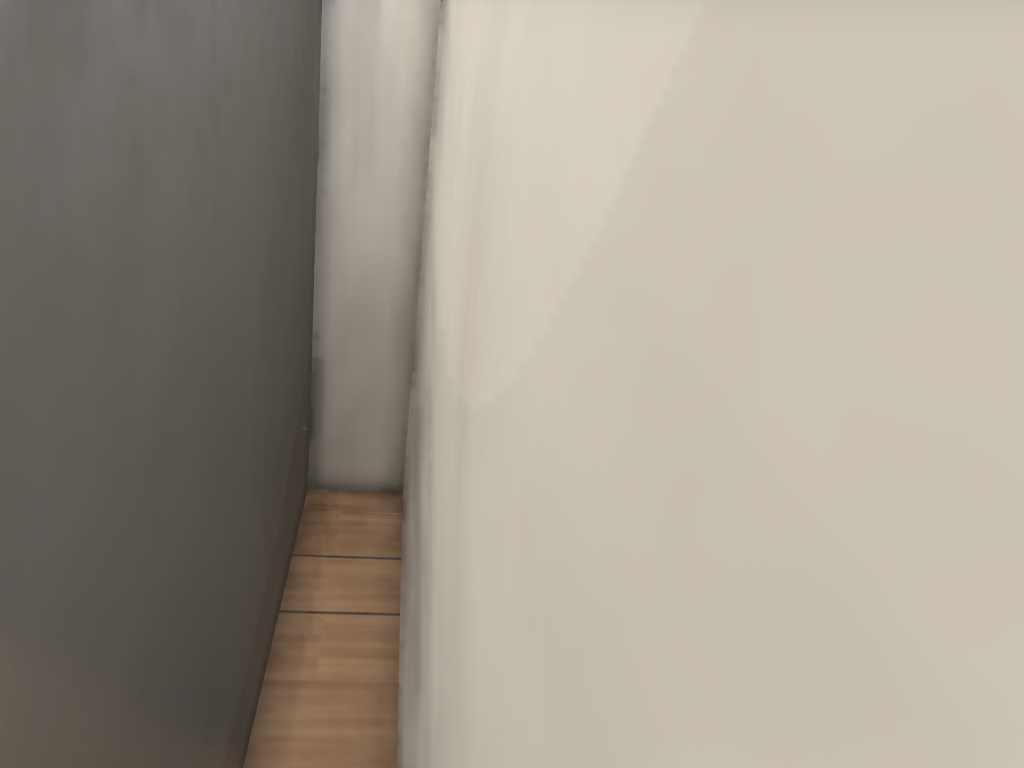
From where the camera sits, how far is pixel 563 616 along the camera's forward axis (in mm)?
156

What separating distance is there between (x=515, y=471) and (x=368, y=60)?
1.070 metres

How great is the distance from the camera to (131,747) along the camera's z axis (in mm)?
447

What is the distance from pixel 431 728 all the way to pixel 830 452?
0.433 metres

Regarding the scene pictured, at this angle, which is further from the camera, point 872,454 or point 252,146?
point 252,146

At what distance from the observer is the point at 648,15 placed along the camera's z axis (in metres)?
0.126

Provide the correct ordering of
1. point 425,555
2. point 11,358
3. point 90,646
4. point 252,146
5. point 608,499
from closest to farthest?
point 608,499, point 11,358, point 90,646, point 425,555, point 252,146

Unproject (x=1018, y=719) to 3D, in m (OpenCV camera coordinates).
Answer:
(0.028, 0.018, 0.045)

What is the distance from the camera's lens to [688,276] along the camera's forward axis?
0.101 meters

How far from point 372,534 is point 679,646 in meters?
1.244

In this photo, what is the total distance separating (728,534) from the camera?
0.085 meters

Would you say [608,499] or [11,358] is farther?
[11,358]

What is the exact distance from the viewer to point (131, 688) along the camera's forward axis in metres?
0.440

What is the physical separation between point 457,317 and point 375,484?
3.274 ft

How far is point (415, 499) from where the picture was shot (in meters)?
0.870

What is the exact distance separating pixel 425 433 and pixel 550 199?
0.563 meters

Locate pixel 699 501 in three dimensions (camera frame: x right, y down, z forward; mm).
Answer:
(21, 13, 93)

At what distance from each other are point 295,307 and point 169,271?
0.603 meters

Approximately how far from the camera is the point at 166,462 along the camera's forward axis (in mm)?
480

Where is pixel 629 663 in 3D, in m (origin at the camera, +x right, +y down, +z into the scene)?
(0.016, 0.039, 0.114)

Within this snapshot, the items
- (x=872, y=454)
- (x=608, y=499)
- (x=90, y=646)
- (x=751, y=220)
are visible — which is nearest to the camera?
(x=872, y=454)

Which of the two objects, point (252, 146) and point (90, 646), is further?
point (252, 146)

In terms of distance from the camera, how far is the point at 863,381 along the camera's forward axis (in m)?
0.062
